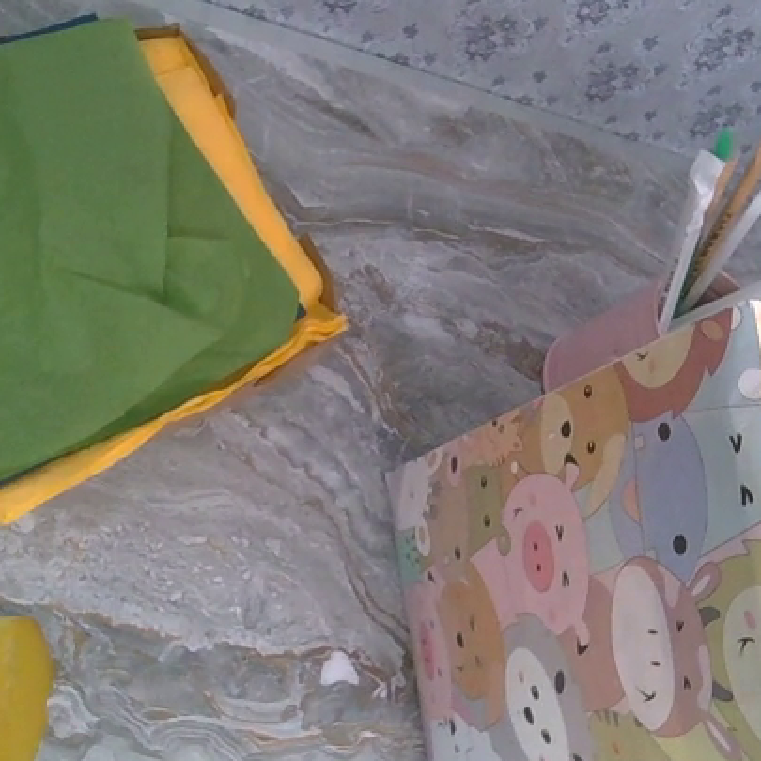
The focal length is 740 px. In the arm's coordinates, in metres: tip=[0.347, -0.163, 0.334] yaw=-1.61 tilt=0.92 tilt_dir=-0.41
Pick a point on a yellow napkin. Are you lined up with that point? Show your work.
Yellow napkin: at (200, 108)
Going straight down, the gripper lands at: (133, 672)
Error right in the picture ≈ -0.011 m, after correcting for the viewing angle (in raw pixels, the point is right of the landing spot)
Error up in the picture ≈ 0.297 m
Picture right, in the arm's axes = (cos(yaw), sin(yaw)) = (cos(-1.61), sin(-1.61)) = (-0.039, -0.999)
Picture up, in the arm's axes = (-sin(yaw), cos(yaw)) = (0.999, -0.039)
Move = error right × picture right + error up × picture up = -0.011 × (-0.039, -0.999) + 0.297 × (0.999, -0.039) = (0.297, -0.001) m
New position = tip + move = (0.347, -0.163) + (0.297, -0.001) = (0.644, -0.164) m
Distance to move = √(0.297² + (-0.001)²) = 0.297 m
Lined up (within 0.02 m)? 0.297 ≥ 0.02, so no
